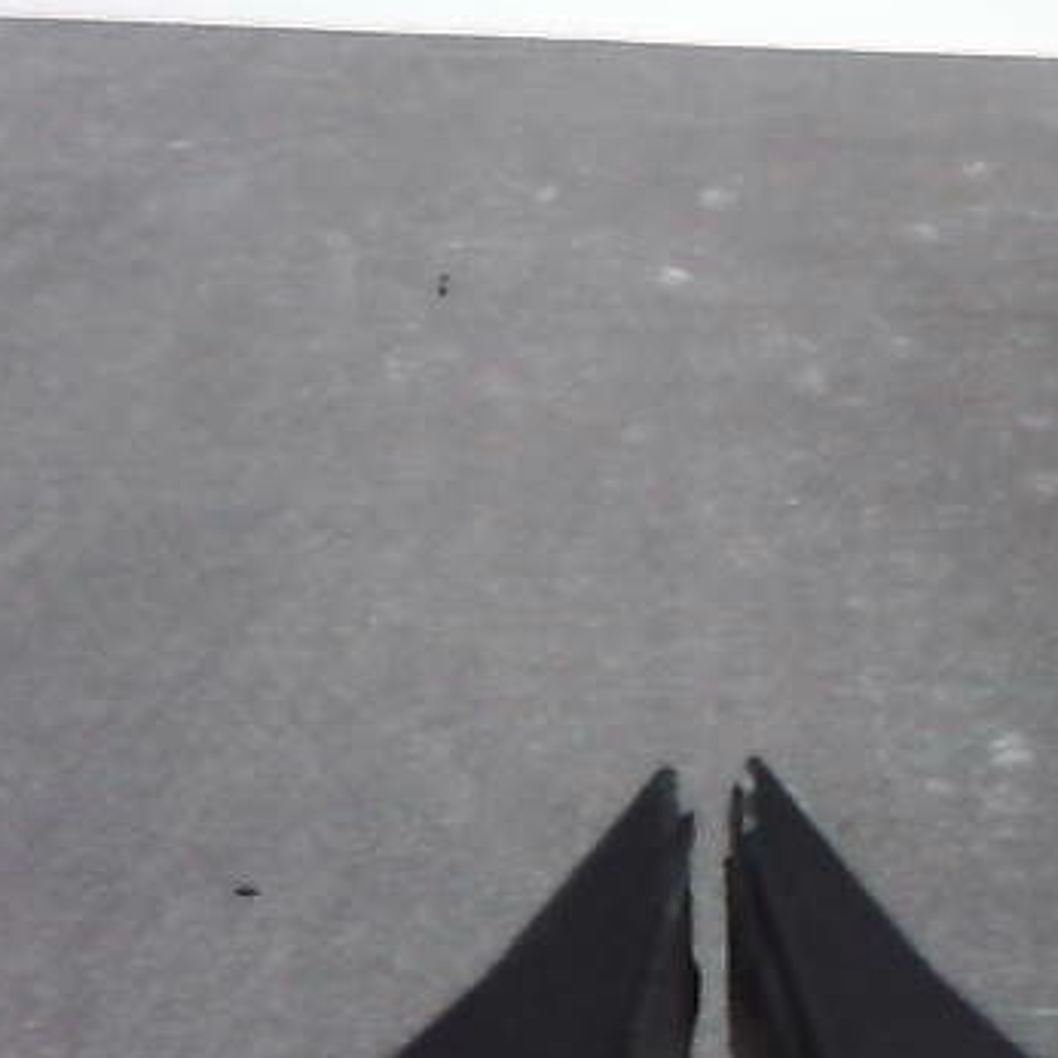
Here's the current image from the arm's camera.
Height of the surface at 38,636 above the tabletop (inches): 0.0
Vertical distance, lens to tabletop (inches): 8.1
